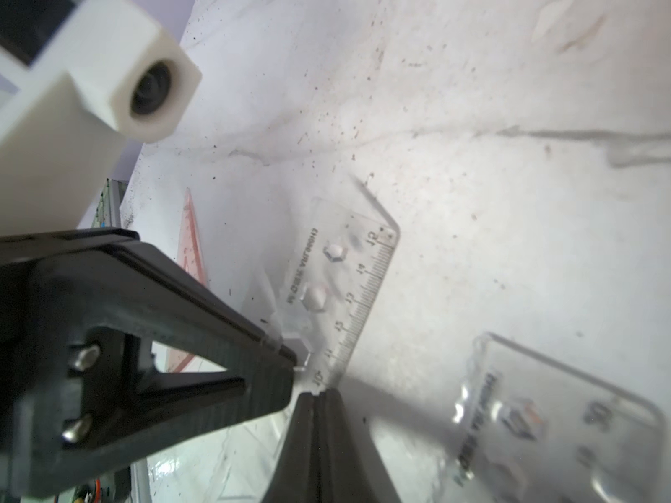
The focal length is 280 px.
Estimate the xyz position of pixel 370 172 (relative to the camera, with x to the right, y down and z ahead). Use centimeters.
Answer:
(1.2, -2.8, 10.6)

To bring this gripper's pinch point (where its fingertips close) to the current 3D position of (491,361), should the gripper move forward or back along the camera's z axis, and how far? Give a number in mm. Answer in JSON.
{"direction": "back", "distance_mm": 22}

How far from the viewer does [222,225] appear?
0.170 meters

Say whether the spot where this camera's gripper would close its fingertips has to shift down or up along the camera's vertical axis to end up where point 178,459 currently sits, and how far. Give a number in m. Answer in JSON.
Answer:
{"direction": "down", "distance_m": 0.065}

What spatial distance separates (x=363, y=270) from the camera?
10.1cm

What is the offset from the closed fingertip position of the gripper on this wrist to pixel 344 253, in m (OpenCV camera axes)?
(0.009, -0.048, 0.012)

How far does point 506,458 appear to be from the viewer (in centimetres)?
6.9

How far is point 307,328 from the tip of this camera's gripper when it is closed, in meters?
0.027

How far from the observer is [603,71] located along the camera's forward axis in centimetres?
6.8

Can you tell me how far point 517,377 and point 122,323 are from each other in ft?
0.340

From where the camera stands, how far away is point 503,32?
3.27 inches

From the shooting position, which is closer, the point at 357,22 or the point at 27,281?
the point at 27,281

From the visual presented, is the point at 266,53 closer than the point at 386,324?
No

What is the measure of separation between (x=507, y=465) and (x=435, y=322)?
3.3 cm

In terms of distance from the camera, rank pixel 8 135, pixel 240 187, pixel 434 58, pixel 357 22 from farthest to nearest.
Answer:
1. pixel 240 187
2. pixel 357 22
3. pixel 434 58
4. pixel 8 135

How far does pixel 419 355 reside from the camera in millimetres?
85

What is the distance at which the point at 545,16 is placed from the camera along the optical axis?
0.253 ft

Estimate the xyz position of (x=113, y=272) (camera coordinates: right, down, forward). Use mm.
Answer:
(-69, 6, 83)

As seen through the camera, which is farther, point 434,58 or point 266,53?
point 266,53

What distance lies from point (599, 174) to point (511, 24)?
0.156 feet

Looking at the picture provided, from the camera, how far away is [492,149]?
8.1cm

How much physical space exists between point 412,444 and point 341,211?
0.244ft

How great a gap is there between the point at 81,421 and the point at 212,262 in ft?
0.332

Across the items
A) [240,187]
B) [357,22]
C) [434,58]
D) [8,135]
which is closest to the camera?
[8,135]

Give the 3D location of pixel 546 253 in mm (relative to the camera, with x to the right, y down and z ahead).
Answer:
(49, 0, 70)

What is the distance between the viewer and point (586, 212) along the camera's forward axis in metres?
0.067

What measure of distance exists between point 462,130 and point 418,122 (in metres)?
0.015
